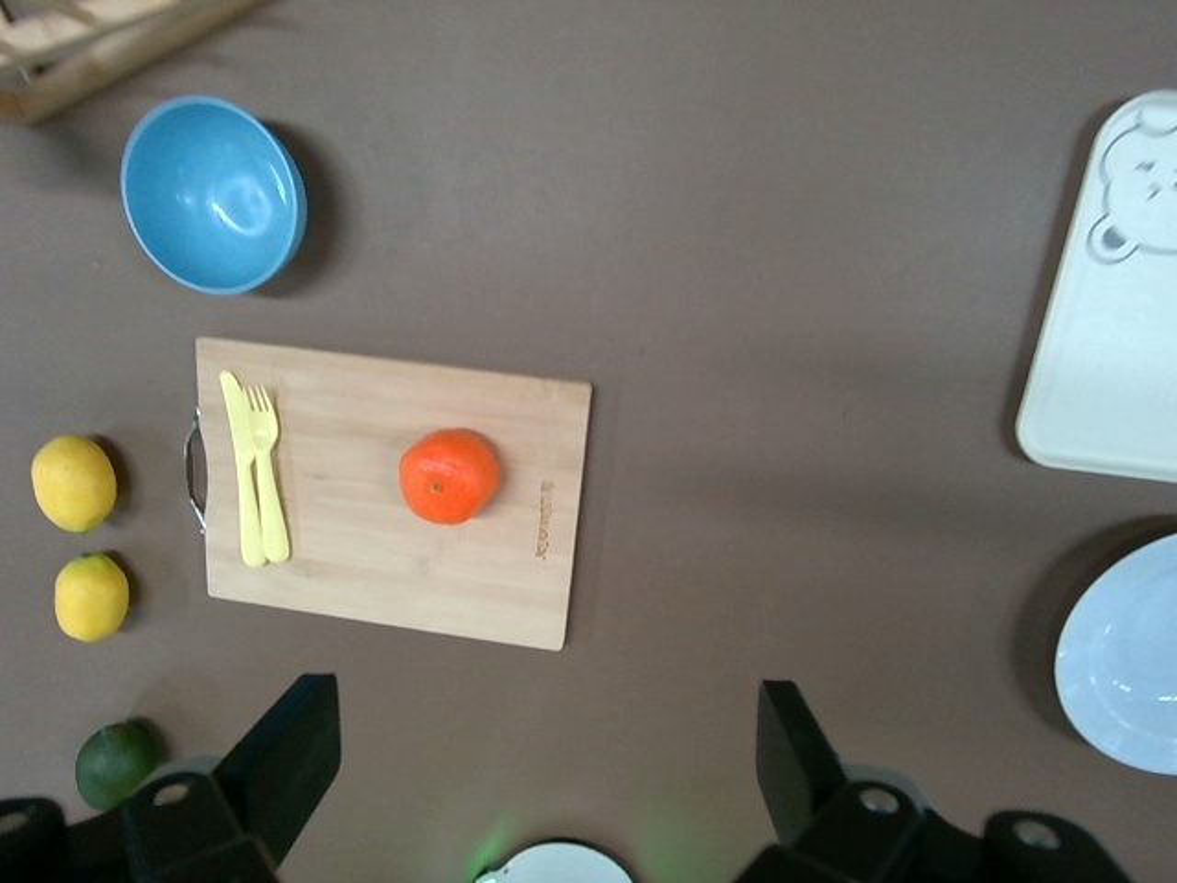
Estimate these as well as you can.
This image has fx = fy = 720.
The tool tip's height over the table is 42.4 cm.
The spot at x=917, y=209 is 0.0 cm above the table.
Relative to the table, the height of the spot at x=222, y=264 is 2.5 cm.
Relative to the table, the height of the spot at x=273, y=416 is 1.7 cm.
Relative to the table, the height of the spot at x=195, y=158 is 2.6 cm.
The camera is 56.5 cm above the table.
